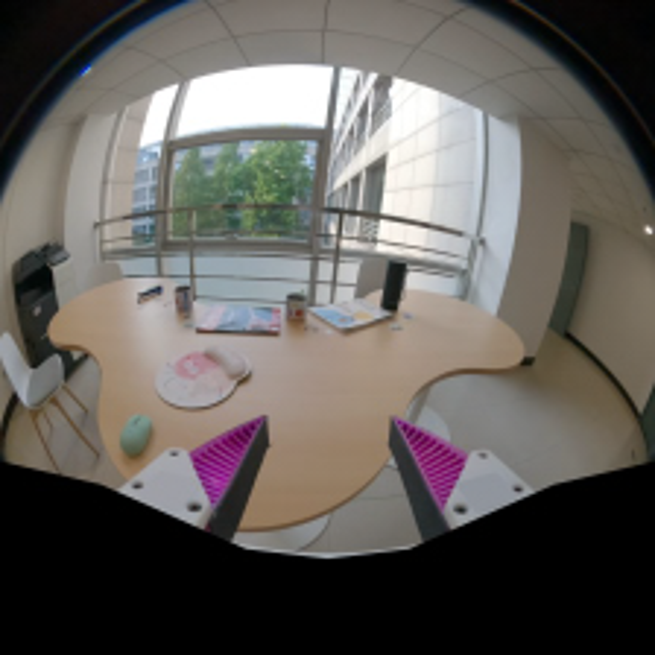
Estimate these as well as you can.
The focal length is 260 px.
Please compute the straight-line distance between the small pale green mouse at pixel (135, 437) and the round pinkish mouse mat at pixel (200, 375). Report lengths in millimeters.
Around 245 mm, point to point.
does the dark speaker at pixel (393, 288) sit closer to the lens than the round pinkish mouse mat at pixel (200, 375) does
no
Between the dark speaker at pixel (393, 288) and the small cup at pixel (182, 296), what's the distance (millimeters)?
~839 mm
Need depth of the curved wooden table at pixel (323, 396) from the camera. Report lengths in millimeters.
The depth is 559 mm.
